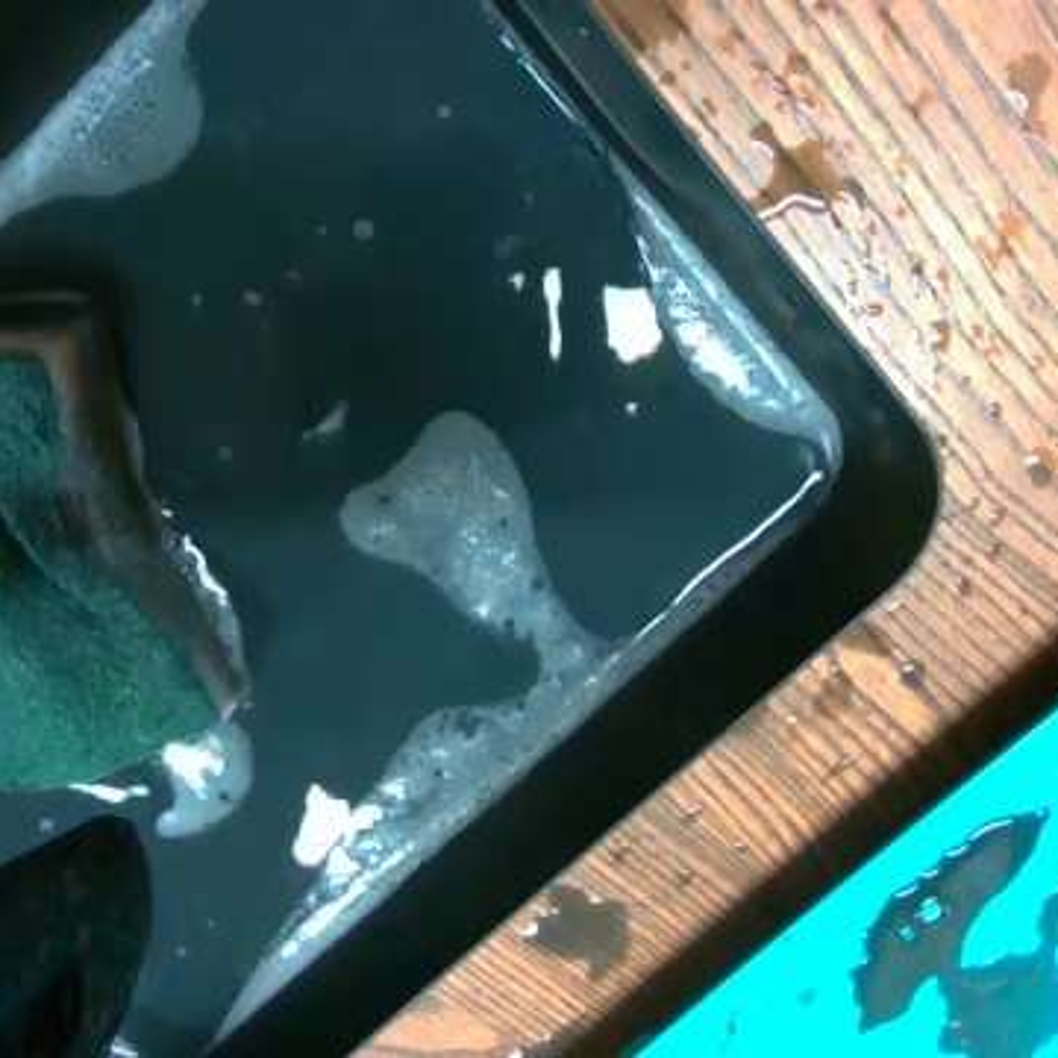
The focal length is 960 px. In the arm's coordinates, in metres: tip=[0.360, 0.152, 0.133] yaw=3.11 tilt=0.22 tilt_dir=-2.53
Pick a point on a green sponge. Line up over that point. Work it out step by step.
Green sponge: at (16, 574)
Spot straight below the gripper: (507, 492)
Error right in the picture ≈ -0.096 m
Error up in the picture ≈ -0.004 m
Picture right, in the arm's axes = (cos(yaw), sin(yaw)) = (cos(3.11), sin(3.11)) = (-1.000, 0.032)
Picture up, in the arm's axes = (-sin(yaw), cos(yaw)) = (-0.032, -1.000)
Move = error right * picture right + error up * picture up = -0.096 * (-1.000, 0.032) + (-0.004) * (-0.032, -1.000) = (0.096, 0.001) m
New position = tip + move = (0.360, 0.152) + (0.096, 0.001) = (0.456, 0.153) m
Distance to move = sqrt(0.096^2 + 0.001^2) = 0.096 m
Lined up already (within 0.02 m)? 0.096 >= 0.02, so no
